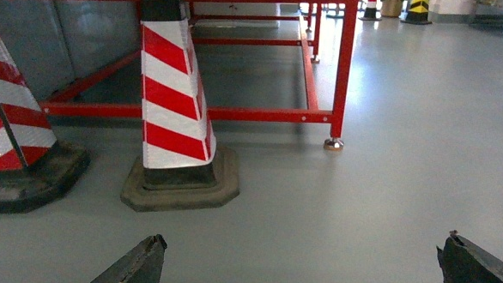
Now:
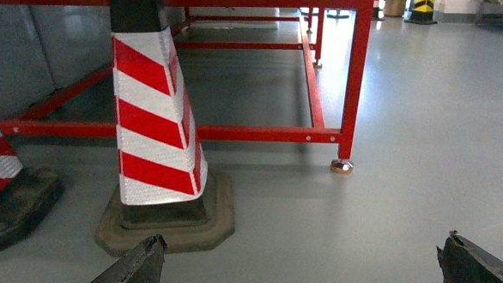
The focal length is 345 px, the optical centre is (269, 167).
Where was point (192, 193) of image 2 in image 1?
[204, 159]
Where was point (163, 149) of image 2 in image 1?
[181, 120]
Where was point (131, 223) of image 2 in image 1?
[152, 184]
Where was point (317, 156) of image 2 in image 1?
[312, 136]
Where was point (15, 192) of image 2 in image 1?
[52, 159]
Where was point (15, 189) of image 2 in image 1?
[52, 157]
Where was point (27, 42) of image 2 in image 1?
[52, 35]
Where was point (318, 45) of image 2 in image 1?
[315, 42]
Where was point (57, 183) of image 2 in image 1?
[85, 155]
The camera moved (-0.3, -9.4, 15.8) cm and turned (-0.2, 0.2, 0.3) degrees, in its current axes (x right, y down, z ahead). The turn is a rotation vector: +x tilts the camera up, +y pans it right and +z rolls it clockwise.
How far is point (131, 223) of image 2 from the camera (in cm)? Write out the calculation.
In image 1: (152, 184)
Lens distortion: small
Corrected for the turn = (152, 184) rotated by (0.2, -0.2, -0.3) degrees = (151, 183)
Shift in y = 183 - 223 = -40 px
Pixels from centre = 183 - 167 = 16 px
Depth = (focal length * move down - pixels from centre * move ahead) / shift = (345 * (-9.4) - 16 * 15.8) / (-40) = (-3243 - 252.8) / (-40) = -3495.8 / (-40) = 87.4 cm
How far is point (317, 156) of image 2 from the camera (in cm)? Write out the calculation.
In image 1: (312, 136)
Lens distortion: small
Corrected for the turn = (312, 136) rotated by (0.2, -0.2, -0.3) degrees = (311, 135)
Shift in y = 135 - 156 = -21 px
Pixels from centre = 135 - 167 = -32 px
Depth = (focal length * move down - pixels from centre * move ahead) / shift = (345 * (-9.4) - (-32) * 15.8) / (-21) = (-3243 - (-505.6)) / (-21) = -2737.4 / (-21) = 130.4 cm
